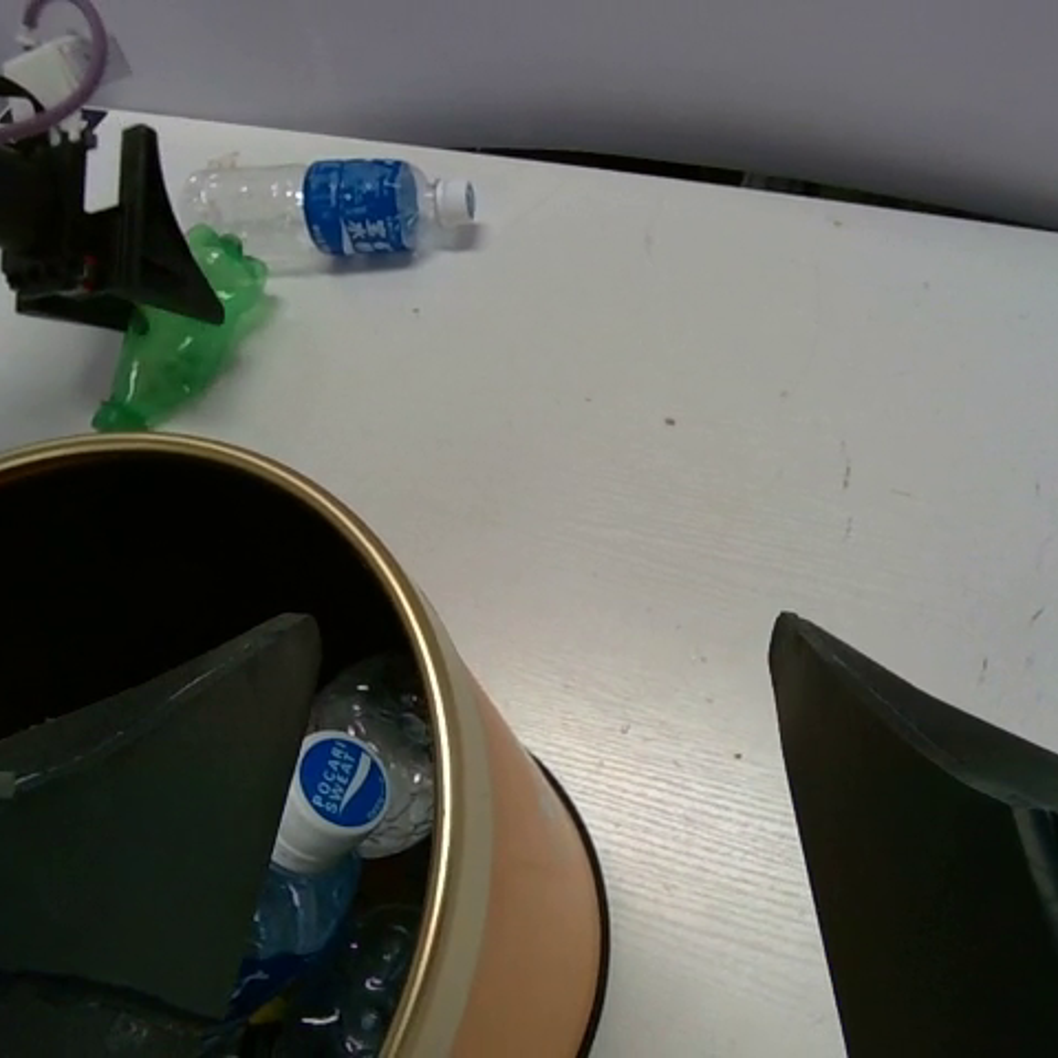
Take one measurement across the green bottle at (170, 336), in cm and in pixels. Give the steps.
Real span ≈ 6.6 cm
Opposite edges: (137, 314), (223, 371)
Span in pixels = √((223 - 137)² + (371 - 314)²) = 103 px
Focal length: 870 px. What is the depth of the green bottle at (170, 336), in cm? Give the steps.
Depth = focal length × real span / span in pixels = 870 × 6.6 / 103 = 55.7 cm
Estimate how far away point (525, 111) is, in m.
0.672
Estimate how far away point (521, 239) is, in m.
0.636
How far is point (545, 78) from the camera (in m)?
0.642
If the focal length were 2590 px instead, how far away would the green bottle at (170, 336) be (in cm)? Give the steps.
Depth = focal length × real span / span in pixels = 2590 × 6.6 / 103 = 166.0 cm
